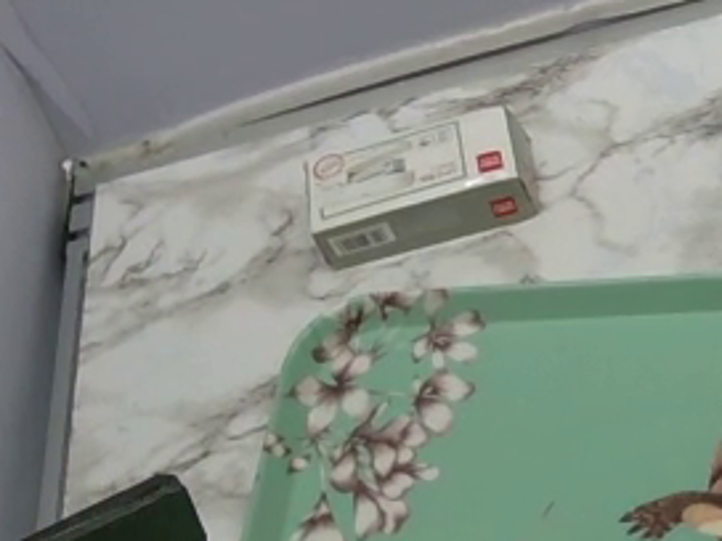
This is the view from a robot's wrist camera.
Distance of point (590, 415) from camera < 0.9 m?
yep
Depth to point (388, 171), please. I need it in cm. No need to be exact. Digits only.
55
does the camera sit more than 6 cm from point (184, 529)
yep
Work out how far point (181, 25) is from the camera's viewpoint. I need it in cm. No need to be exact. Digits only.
64
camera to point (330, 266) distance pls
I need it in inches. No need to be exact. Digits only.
22
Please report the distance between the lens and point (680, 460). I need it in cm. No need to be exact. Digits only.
43
